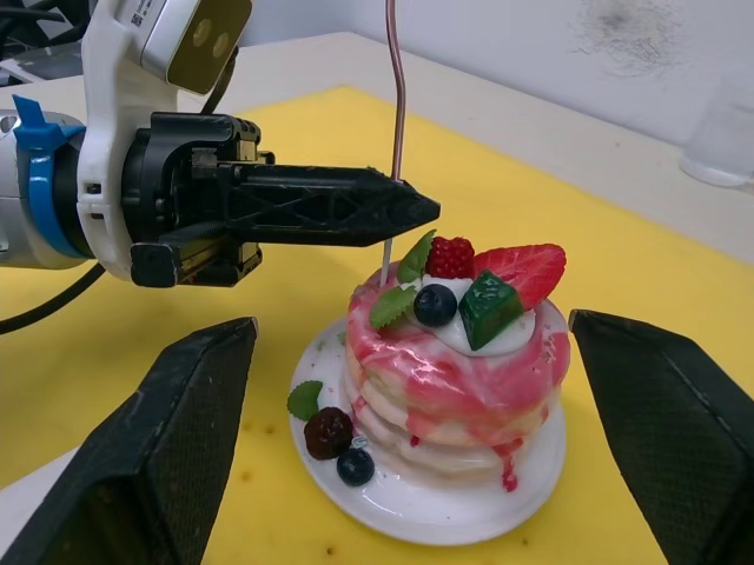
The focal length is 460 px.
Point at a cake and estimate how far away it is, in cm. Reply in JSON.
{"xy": [460, 346], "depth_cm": 15.3}
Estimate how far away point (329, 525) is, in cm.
17.6
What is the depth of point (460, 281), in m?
0.164
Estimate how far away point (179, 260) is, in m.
0.130
